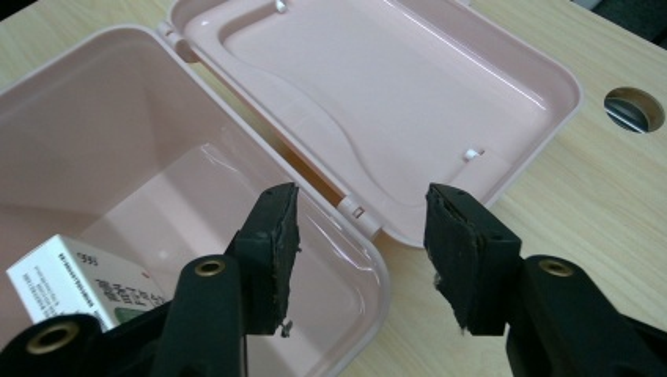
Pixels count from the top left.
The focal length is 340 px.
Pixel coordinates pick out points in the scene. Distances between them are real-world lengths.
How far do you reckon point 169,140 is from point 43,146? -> around 0.085 m
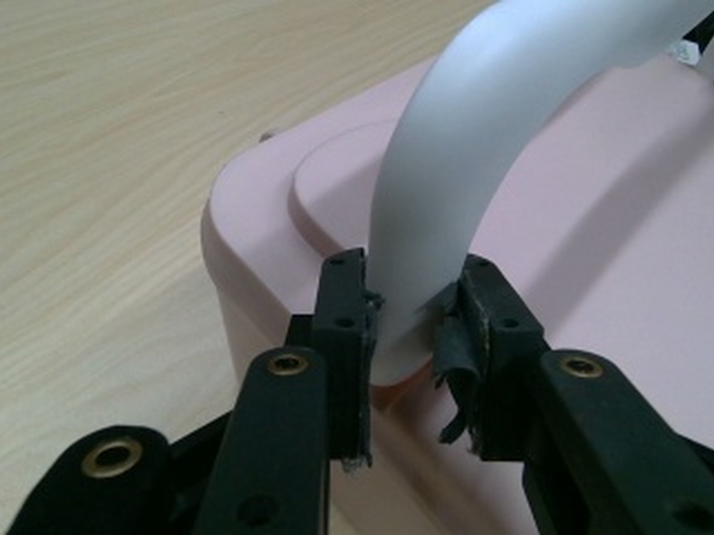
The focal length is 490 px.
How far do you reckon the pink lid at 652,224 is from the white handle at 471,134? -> around 0.124 m
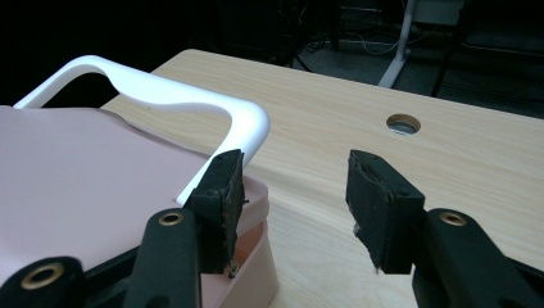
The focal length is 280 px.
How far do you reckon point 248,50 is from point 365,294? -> around 1.686 m
